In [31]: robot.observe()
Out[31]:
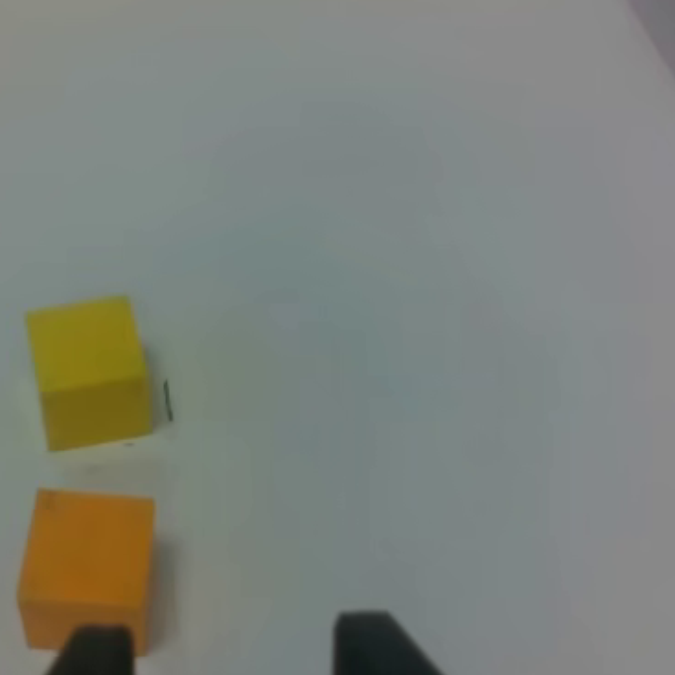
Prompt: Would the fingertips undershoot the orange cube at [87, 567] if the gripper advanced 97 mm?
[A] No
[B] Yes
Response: [B] Yes

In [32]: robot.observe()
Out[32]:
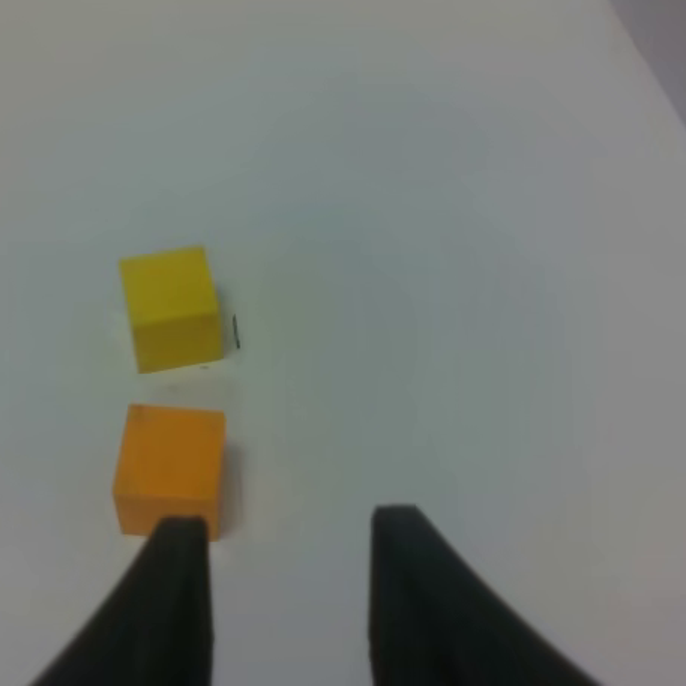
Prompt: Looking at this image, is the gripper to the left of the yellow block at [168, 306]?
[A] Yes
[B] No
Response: [B] No

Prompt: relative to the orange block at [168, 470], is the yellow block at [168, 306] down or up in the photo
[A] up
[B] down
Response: [A] up

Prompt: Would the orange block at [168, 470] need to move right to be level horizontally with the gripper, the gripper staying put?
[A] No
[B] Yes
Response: [B] Yes

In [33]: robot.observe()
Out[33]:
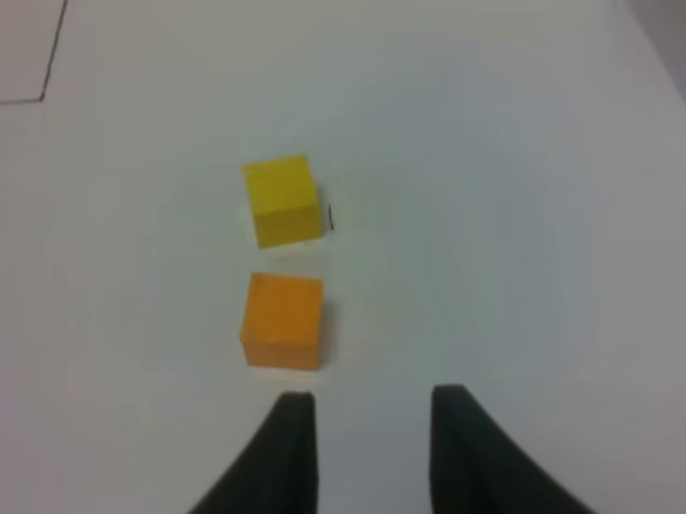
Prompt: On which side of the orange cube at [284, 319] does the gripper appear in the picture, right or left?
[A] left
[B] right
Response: [B] right

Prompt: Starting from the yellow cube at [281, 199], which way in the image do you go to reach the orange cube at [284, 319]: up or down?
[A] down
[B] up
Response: [A] down

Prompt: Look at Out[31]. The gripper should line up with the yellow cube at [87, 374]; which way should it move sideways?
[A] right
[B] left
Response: [B] left

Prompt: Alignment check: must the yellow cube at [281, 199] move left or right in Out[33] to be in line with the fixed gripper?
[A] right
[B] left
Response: [A] right

